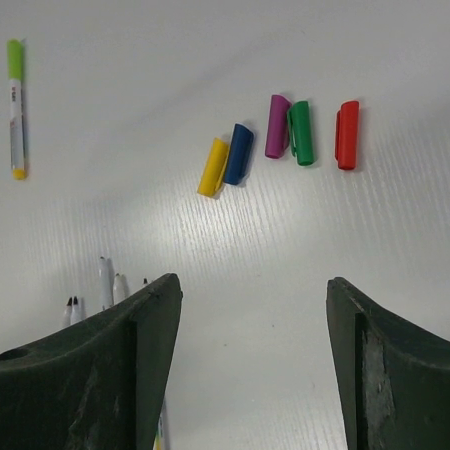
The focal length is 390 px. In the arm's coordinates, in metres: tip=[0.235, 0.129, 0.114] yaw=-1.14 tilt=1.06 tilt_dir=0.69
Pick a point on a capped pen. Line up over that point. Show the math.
Capped pen: at (15, 109)
Going straight down, the gripper lands at: (333, 283)
Gap right in the picture ≈ -0.300 m
Gap up in the picture ≈ 0.163 m
Picture right, in the arm's axes = (cos(yaw), sin(yaw)) = (cos(-1.14), sin(-1.14)) = (0.418, -0.909)
Picture up, in the arm's axes = (-sin(yaw), cos(yaw)) = (0.909, 0.418)
Move = gap right × picture right + gap up × picture up = -0.300 × (0.418, -0.909) + 0.163 × (0.909, 0.418) = (0.023, 0.341) m
Goal = tip + move = (0.235, 0.129) + (0.023, 0.341) = (0.258, 0.470) m
Length of the move = √(0.023² + 0.341²) = 0.342 m
Lined up already (within 0.02 m)? 0.342 ≥ 0.02, so no
